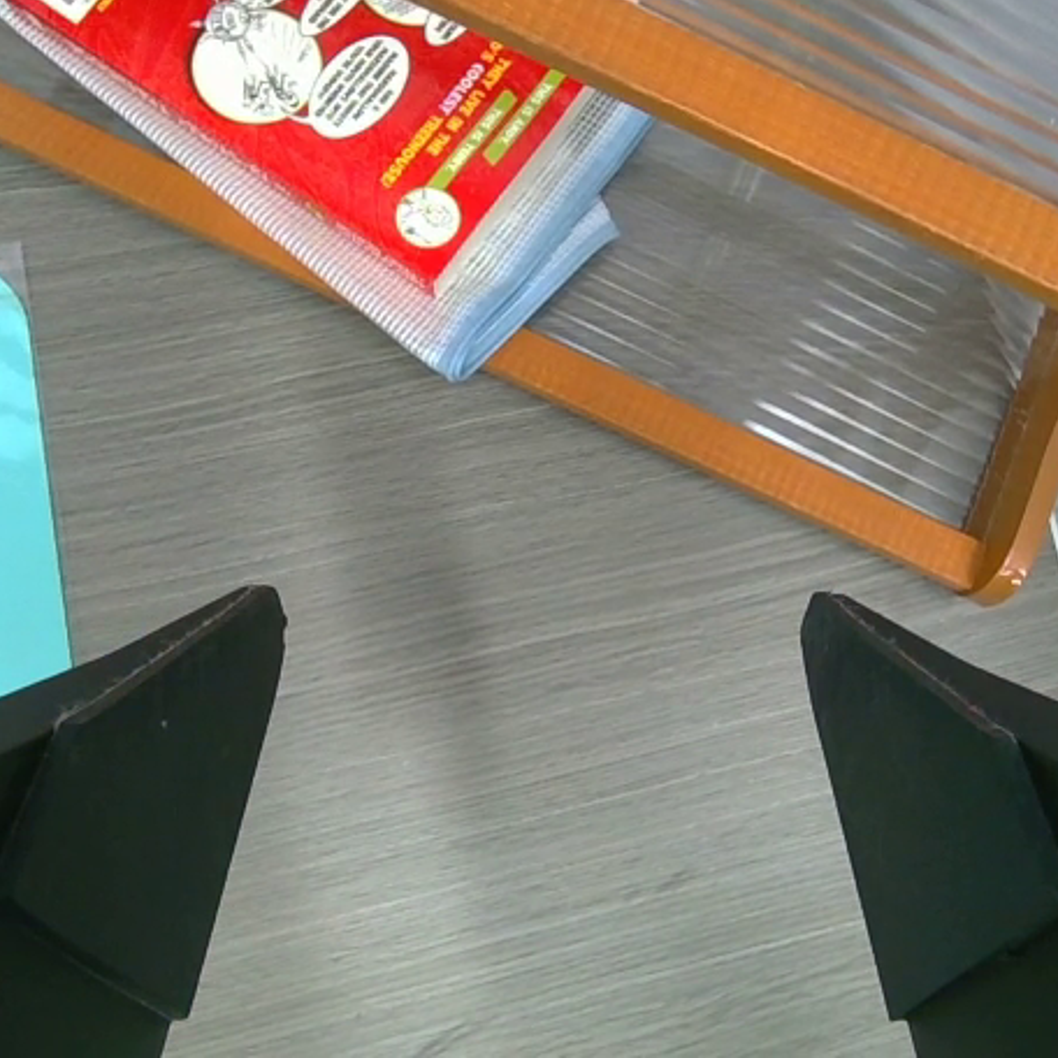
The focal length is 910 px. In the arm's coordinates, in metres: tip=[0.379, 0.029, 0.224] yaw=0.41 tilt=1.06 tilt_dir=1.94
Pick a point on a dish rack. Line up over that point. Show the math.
Dish rack: at (841, 314)
Spot straight below the gripper: (507, 641)
Gap right in the picture: about 0.138 m
Gap up in the picture: about 0.136 m
Picture right, in the arm's axes = (cos(yaw), sin(yaw)) = (cos(0.41), sin(0.41)) = (0.917, 0.399)
Picture up, in the arm's axes = (-sin(yaw), cos(yaw)) = (-0.399, 0.917)
Move = gap right * picture right + gap up * picture up = 0.138 * (0.917, 0.399) + 0.136 * (-0.399, 0.917) = (0.072, 0.180) m
Target = tip + move = (0.379, 0.029) + (0.072, 0.180) = (0.451, 0.209) m
Distance to move = sqrt(0.072^2 + 0.180^2) = 0.194 m
Lined up already (within 0.02 m)? 0.194 >= 0.02, so no
